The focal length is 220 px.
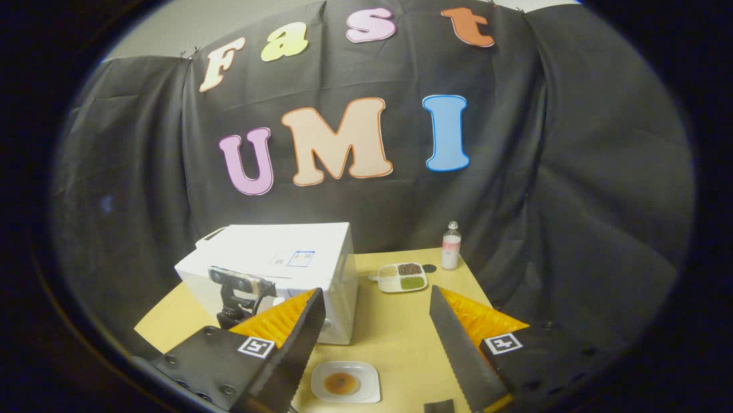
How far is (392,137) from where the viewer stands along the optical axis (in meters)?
0.681

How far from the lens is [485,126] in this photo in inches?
24.68

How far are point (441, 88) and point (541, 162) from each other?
0.505m

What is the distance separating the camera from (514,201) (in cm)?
71.0

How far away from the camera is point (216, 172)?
2.599ft

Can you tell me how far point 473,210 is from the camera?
29.47 inches

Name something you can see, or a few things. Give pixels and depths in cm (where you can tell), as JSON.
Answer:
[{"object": "white plate", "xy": [361, 394]}, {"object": "yellow wooden table", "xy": [402, 337], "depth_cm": 43.0}, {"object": "small bottle", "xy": [450, 245], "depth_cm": 63.9}, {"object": "microwave", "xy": [294, 256], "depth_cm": 43.0}]

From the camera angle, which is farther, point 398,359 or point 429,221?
point 429,221

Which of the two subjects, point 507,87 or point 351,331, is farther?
point 507,87

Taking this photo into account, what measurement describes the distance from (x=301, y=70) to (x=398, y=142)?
1.572 feet

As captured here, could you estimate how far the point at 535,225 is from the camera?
0.686 meters

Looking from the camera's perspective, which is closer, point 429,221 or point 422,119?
point 422,119

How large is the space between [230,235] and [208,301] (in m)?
0.247

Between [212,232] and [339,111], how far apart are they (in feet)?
2.980

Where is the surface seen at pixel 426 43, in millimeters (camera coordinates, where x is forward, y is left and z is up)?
(531, -205, 662)

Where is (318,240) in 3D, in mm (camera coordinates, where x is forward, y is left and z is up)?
(500, 116, -91)

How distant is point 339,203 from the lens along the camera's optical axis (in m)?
0.792

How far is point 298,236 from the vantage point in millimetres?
525
